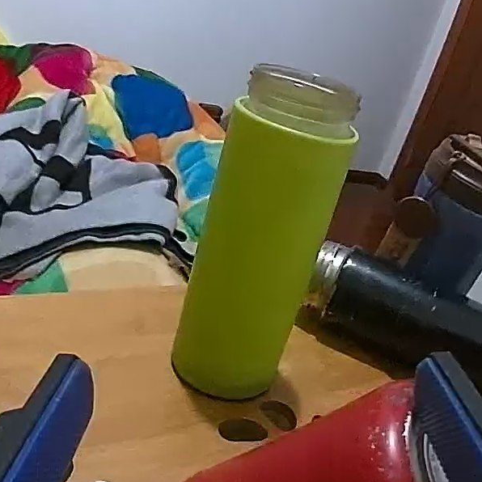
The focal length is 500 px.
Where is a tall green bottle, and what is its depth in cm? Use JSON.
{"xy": [289, 143], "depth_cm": 21.1}
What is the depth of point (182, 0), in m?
1.751
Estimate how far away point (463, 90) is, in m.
2.328
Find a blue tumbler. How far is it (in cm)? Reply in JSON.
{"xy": [473, 191], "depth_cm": 32.9}
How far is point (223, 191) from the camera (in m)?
0.235
